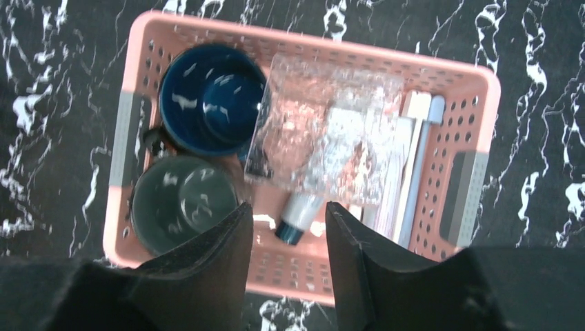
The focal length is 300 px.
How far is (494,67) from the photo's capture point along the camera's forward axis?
0.312m

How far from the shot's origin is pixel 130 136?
243 millimetres

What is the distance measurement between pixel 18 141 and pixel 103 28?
15.6cm

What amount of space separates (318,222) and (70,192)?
277mm

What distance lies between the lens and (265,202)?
0.324 metres

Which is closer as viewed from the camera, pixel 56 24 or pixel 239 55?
pixel 239 55

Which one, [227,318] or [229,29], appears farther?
[229,29]

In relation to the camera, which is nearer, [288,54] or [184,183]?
[288,54]

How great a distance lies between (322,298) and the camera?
24.8 centimetres

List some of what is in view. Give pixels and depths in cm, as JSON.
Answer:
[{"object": "pink basket", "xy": [476, 104], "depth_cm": 24.6}, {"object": "dark green cup", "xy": [183, 200], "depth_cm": 31.3}, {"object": "blue cup", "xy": [210, 100], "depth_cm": 30.7}, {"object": "toothpaste tube", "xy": [298, 220], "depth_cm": 29.7}, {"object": "slim white toothbrush", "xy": [411, 165], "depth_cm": 30.9}]

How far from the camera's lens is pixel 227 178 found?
0.779 ft

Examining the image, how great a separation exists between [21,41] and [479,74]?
1.476 feet

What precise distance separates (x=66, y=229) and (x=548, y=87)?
0.547m

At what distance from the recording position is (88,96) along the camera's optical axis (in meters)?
0.322

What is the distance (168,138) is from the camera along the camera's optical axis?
0.255 metres

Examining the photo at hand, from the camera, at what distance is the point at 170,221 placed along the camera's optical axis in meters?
0.277

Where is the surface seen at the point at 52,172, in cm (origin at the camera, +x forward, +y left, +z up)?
(32.8, 26.7, -0.5)

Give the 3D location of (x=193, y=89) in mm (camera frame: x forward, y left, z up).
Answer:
(272, 91, 72)
